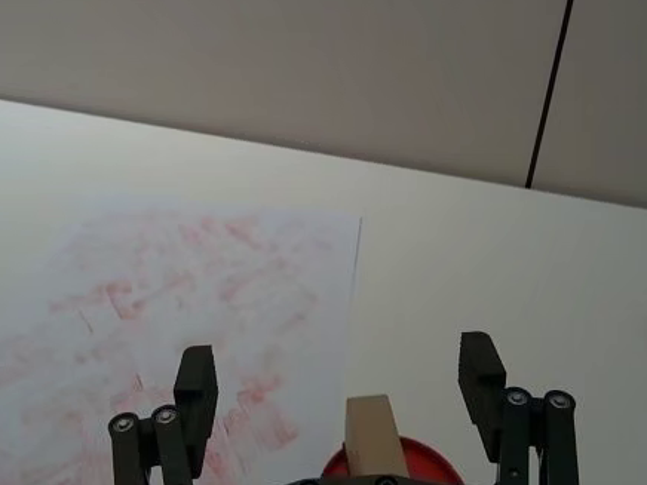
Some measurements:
If I drew a straight line from the stamp at x=370, y=432 to the surface at x=365, y=330, how long would it be, in cm? A rough figure will do.

11 centimetres

Distance of the stamp at x=370, y=432 from the lens, in cm? A rough figure will do.

24 centimetres

Compute the norm of the vector from the surface at x=104, y=442 to the surface at x=583, y=25. Use cm. A rough figure will do.

40 centimetres

Is the surface at x=583, y=25 farther from the camera than the surface at x=392, y=386, or is it the other way around?

The surface at x=583, y=25

Estimate how far the surface at x=506, y=249 lies from the surface at x=392, y=386 in the physical scene. Use cm. A rough figure will do.

15 centimetres

Estimate how far from the lens the surface at x=104, y=442 is. Use cm. A rough figure will do.

28 centimetres

Measure the straight-line distance from the surface at x=393, y=232 to the surface at x=453, y=215. Use cm. A rough figure will do.

5 centimetres

